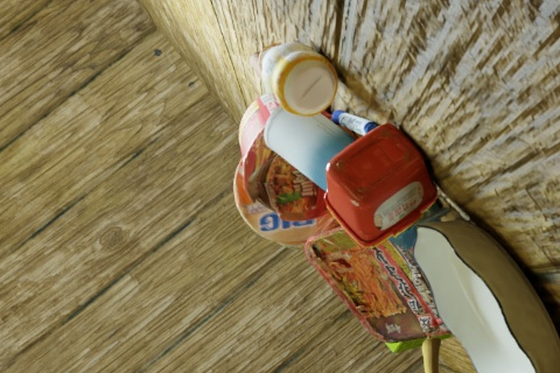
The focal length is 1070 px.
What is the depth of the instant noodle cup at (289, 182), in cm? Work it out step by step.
Edge pixels: (328, 114), (285, 221)
True size ≈ 13.4 cm
Apparent size = √((328 - 285)² + (221 - 114)²) = 115 px
Distance from the camera = focal length × true size / apparent size = 1070 × 13.4 / 115 = 124.7 cm
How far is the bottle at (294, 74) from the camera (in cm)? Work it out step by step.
Edge pixels: (261, 78), (338, 78)
True size ≈ 7.4 cm
Apparent size = 338 - 261 = 77 px
Distance from the camera = focal length × true size / apparent size = 1070 × 7.4 / 77 = 102.8 cm
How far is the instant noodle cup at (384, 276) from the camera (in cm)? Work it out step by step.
Edge pixels: (327, 225), (425, 338)
True size ≈ 16.8 cm
Apparent size = √((425 - 327)² + (338 - 225)²) = 150 px
Distance from the camera = focal length × true size / apparent size = 1070 × 16.8 / 150 = 119.8 cm
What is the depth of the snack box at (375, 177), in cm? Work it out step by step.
Edge pixels: (335, 217), (422, 152)
True size ≈ 9.8 cm
Apparent size = √((422 - 335)² + (217 - 152)²) = 109 px
Distance from the camera = focal length × true size / apparent size = 1070 × 9.8 / 109 = 96.2 cm
